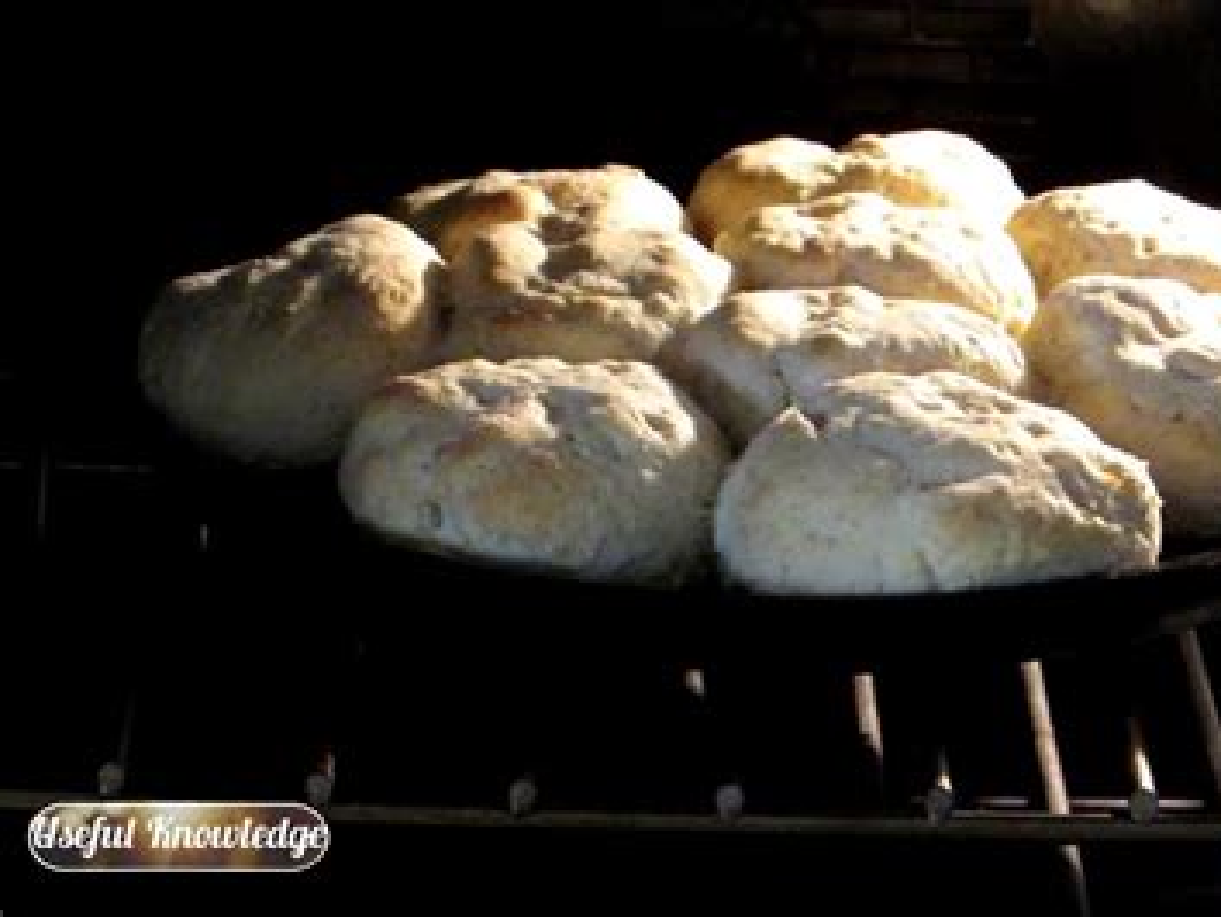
1. How long is the baked dough at (929,494), as best you can tell?
85 mm
2. Let me know the depth of the batch of biscuits at (781,370).
888 mm
